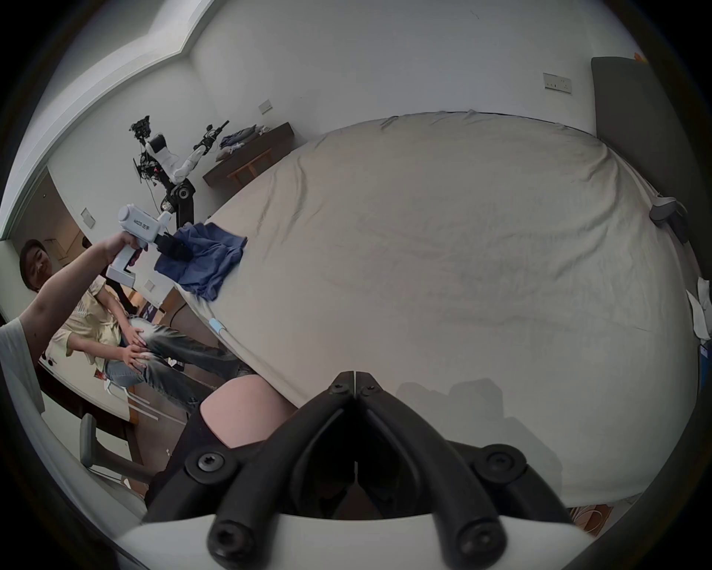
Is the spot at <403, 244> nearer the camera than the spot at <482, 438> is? No
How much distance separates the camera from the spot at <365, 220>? Approximately 14.9 inches.
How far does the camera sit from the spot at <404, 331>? 8.6 inches or so.
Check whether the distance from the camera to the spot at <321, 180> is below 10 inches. No
